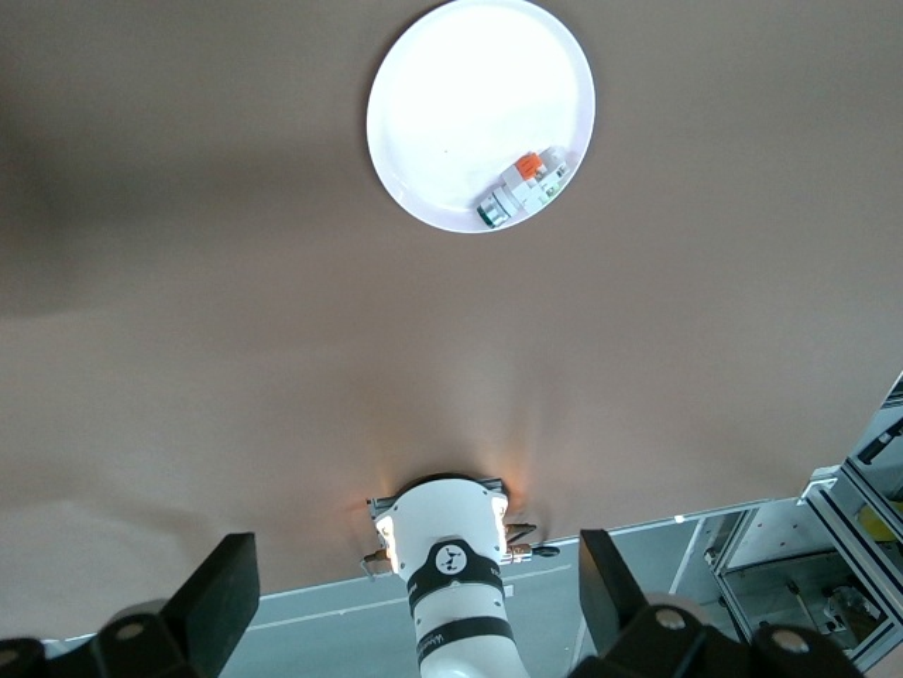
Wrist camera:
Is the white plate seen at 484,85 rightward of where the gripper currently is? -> Yes.
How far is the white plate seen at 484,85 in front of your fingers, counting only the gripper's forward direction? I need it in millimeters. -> In the gripper's forward direction, the gap from the tips to the white plate seen at 484,85 measures 292 mm.
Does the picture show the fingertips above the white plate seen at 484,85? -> No.
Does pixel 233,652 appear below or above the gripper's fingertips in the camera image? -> In the camera image, pixel 233,652 is below the gripper's fingertips.
